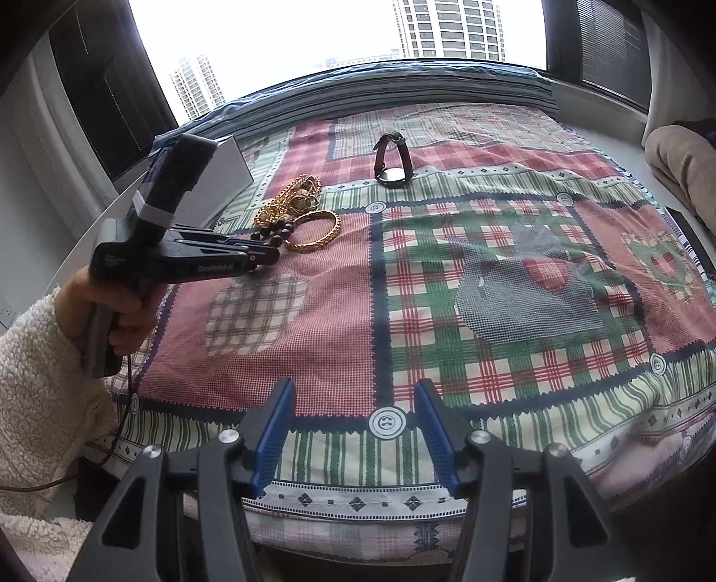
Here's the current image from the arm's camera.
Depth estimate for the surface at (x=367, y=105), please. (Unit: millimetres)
528 millimetres.
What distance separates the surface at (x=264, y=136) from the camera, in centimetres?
57.7 centimetres.
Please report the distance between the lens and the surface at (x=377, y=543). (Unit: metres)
0.119 metres.
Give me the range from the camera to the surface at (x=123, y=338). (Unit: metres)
0.167 metres.
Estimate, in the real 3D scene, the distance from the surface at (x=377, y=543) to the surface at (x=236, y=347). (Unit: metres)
0.185 metres.
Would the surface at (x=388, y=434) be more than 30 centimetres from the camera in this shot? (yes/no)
No.
